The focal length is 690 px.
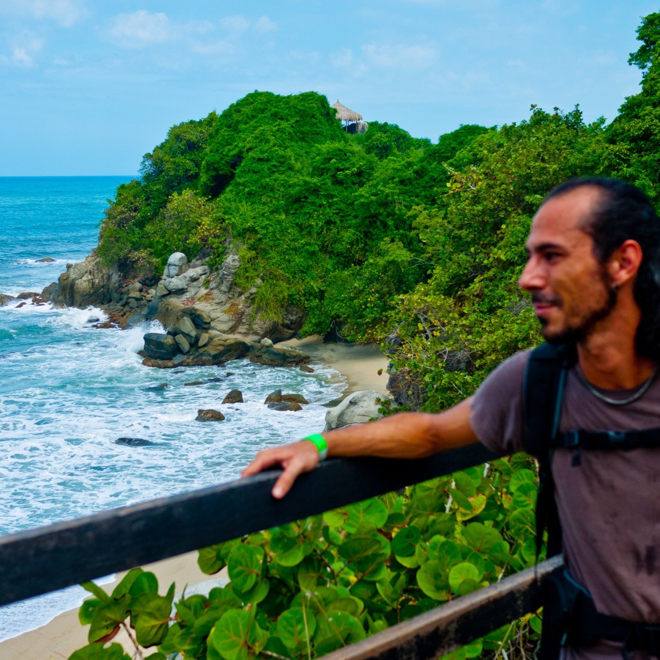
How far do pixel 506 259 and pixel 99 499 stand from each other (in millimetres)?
10351

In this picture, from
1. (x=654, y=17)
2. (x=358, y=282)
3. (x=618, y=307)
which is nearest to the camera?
(x=618, y=307)

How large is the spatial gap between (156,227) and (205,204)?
3652mm

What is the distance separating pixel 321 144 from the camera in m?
34.6

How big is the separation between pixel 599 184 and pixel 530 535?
51.2 inches

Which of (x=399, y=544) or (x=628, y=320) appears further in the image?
(x=399, y=544)

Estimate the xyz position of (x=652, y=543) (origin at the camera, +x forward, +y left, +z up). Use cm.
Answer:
(152, -71, -47)

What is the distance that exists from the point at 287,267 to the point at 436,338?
15.8m

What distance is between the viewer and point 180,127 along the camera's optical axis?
41.2 meters

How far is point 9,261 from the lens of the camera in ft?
198

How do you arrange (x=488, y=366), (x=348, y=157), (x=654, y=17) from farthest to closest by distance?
(x=348, y=157)
(x=654, y=17)
(x=488, y=366)

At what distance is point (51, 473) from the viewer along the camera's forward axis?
17.0m

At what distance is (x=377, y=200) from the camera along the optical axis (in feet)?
83.7

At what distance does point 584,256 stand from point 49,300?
41.8 m

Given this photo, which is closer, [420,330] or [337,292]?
[420,330]

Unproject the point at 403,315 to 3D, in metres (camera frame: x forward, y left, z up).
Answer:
(14.25, -1.51, 0.30)

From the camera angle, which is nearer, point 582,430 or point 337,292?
point 582,430

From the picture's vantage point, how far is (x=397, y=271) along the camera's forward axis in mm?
21719

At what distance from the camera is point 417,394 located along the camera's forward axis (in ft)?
47.5

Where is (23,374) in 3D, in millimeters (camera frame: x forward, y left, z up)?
(27062, 12038, -1749)

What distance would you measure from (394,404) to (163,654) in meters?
14.4

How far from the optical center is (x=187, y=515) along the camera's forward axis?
135 cm

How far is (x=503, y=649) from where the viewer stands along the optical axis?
2404 millimetres
